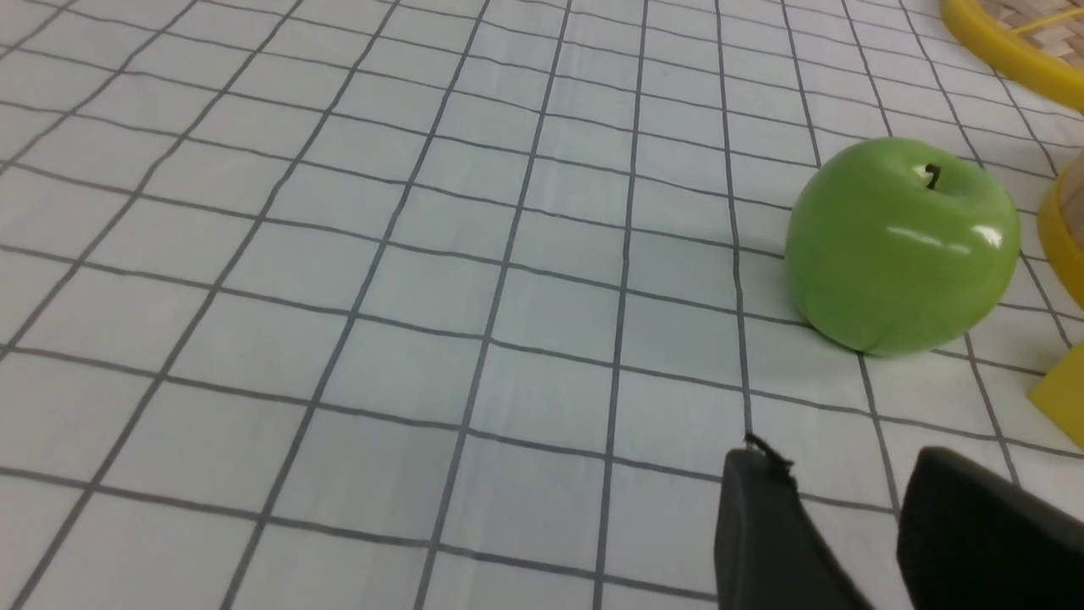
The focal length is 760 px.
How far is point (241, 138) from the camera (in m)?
0.321
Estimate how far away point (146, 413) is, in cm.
22.5
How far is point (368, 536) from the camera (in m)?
0.210
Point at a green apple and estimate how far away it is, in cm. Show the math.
Pixel: (904, 223)
Opposite edges: (854, 348), (944, 151)
Span in the image = √((944 - 854)² + (348 - 151)²) = 217 px
Physical span ≈ 7.7 cm
Depth = focal length × physical span / span in the image = 760 × 7.7 / 217 = 27.0 cm
